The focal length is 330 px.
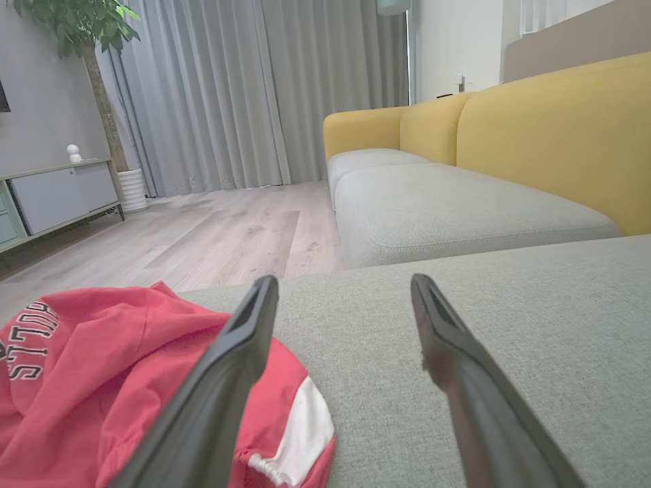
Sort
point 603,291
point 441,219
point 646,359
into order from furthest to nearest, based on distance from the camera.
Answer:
point 441,219
point 603,291
point 646,359

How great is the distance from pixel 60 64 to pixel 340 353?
11.667ft

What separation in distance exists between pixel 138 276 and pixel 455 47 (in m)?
2.41

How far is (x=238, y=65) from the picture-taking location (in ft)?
11.12

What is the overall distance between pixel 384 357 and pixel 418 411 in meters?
0.06

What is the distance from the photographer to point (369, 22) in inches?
130.35

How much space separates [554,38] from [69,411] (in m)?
1.83

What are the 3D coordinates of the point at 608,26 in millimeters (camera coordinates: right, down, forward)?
(949, -734, 1045)

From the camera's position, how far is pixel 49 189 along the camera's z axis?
202.8 cm

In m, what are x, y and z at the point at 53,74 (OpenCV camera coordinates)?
(-2.097, -1.309, 2.616)

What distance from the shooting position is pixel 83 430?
6.97 inches

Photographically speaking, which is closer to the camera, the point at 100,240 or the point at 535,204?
the point at 535,204

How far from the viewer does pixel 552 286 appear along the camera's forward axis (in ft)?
1.13

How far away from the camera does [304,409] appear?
8.34 inches

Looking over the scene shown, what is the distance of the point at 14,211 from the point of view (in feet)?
5.89

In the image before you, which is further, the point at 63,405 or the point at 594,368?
the point at 594,368

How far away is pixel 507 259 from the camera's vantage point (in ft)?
1.40

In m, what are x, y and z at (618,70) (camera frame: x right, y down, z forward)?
(0.682, -0.407, 0.726)

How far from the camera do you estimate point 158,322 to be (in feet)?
0.74

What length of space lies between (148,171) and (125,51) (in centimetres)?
115.8

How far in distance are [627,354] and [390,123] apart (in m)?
2.75

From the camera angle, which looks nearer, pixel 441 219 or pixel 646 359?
pixel 646 359

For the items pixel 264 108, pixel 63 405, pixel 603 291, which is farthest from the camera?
pixel 264 108
